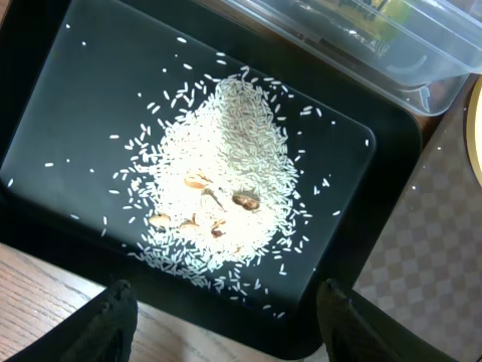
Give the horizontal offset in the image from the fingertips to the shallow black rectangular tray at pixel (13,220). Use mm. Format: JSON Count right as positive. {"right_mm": -149}
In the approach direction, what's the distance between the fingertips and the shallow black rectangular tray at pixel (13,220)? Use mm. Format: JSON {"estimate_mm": 123}
